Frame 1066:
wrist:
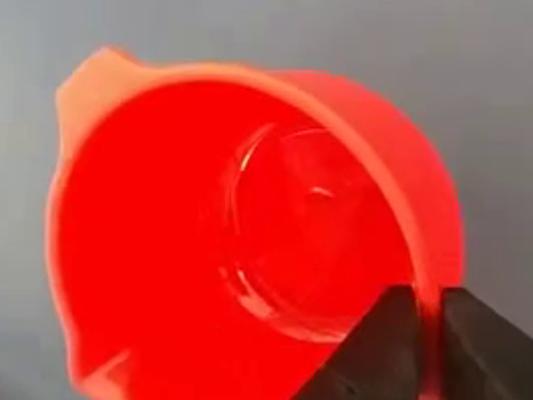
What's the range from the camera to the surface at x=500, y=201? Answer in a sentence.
The surface at x=500, y=201 lies at roughly 6.1 inches from the camera.
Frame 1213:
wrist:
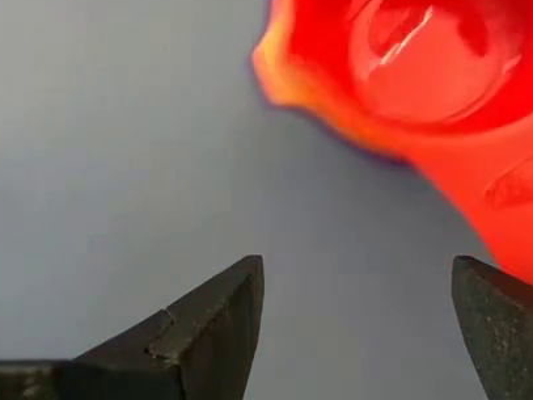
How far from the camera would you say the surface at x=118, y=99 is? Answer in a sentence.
The distance from the camera to the surface at x=118, y=99 is 6.7 inches.
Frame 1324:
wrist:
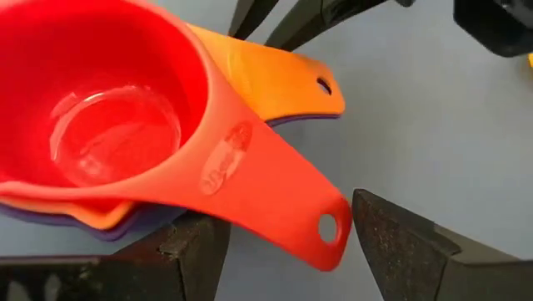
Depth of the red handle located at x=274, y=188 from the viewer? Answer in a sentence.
In this image, the depth of the red handle located at x=274, y=188 is roughly 3.3 inches.
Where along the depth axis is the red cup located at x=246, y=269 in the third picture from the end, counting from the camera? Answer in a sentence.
The camera is separated from the red cup located at x=246, y=269 in the third picture from the end by 5.9 inches.
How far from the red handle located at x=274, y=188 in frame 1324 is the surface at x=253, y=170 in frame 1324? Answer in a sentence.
The surface at x=253, y=170 in frame 1324 and the red handle located at x=274, y=188 in frame 1324 are 0.4 inches apart.
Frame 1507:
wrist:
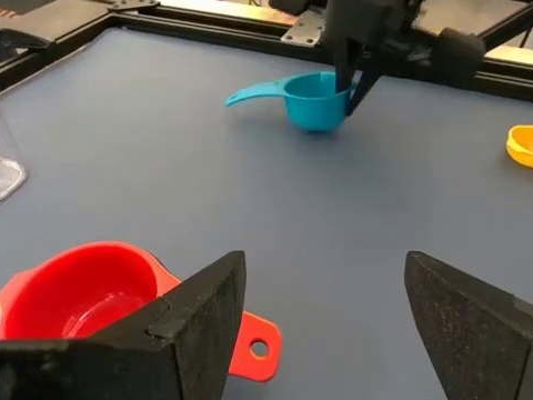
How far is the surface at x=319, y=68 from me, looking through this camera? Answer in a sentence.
The distance between the lens and the surface at x=319, y=68 is 19.5 inches.
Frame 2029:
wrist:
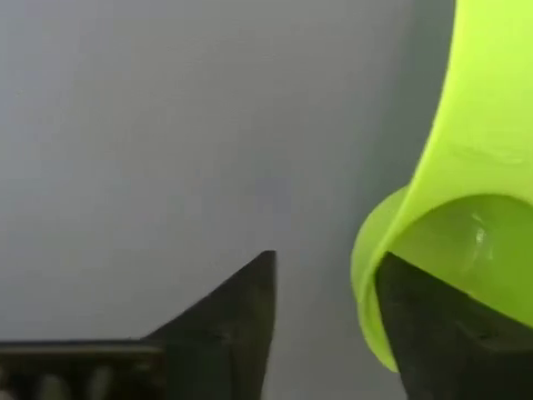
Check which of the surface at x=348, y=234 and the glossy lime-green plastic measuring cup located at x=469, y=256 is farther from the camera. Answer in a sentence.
Seen from the camera, of the surface at x=348, y=234 and the glossy lime-green plastic measuring cup located at x=469, y=256 the further one is the surface at x=348, y=234.
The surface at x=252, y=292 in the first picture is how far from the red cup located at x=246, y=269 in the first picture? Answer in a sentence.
Going straight from the red cup located at x=246, y=269 in the first picture to the surface at x=252, y=292 in the first picture covers 0.2 inches.
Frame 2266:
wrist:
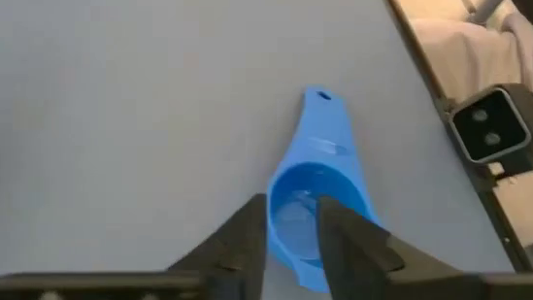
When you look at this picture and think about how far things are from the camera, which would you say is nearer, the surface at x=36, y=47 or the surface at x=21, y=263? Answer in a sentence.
Of the surface at x=36, y=47 and the surface at x=21, y=263, nearest the camera position is the surface at x=21, y=263.
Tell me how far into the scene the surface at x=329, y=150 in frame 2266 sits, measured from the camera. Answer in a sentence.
The distance between the lens and the surface at x=329, y=150 in frame 2266 is 7.1 inches.
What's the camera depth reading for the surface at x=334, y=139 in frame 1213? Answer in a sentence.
Along the camera's viewing axis, the surface at x=334, y=139 in frame 1213 is 5.9 inches out.
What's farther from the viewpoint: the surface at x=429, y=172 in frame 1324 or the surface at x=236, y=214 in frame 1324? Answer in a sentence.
Of the surface at x=429, y=172 in frame 1324 and the surface at x=236, y=214 in frame 1324, the camera is farther from the surface at x=429, y=172 in frame 1324.
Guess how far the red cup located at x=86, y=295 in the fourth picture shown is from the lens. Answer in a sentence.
The red cup located at x=86, y=295 in the fourth picture shown has a depth from the camera of 8.1 inches.
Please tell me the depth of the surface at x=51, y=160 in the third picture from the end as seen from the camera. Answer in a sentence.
The range from the camera to the surface at x=51, y=160 in the third picture from the end is 13.9 inches.
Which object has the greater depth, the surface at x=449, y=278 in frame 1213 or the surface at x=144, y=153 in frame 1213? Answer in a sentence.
Of the surface at x=449, y=278 in frame 1213 and the surface at x=144, y=153 in frame 1213, the one farther from the camera is the surface at x=144, y=153 in frame 1213.
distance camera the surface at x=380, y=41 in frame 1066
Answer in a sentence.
The camera is separated from the surface at x=380, y=41 in frame 1066 by 6.3 inches.
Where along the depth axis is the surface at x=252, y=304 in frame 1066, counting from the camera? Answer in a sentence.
The distance between the lens and the surface at x=252, y=304 in frame 1066 is 5.9 inches.
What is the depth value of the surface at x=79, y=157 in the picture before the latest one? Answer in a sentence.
The z-distance from the camera to the surface at x=79, y=157 in the picture before the latest one is 4.6 inches.
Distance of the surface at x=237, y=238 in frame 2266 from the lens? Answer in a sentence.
The range from the camera to the surface at x=237, y=238 in frame 2266 is 2.8 inches.
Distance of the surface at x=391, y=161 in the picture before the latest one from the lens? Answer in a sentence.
The image puts the surface at x=391, y=161 in the picture before the latest one at a depth of 4.9 inches.
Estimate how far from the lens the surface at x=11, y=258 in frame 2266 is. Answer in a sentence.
From the look of it, the surface at x=11, y=258 in frame 2266 is 5.1 inches from the camera.
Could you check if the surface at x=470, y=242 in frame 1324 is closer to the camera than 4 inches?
Yes
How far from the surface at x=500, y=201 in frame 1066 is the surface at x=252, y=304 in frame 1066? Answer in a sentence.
As the crow flies, the surface at x=252, y=304 in frame 1066 to the surface at x=500, y=201 in frame 1066 is 2.5 inches.
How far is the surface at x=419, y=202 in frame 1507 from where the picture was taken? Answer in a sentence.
The surface at x=419, y=202 in frame 1507 lies at roughly 12.4 inches from the camera.
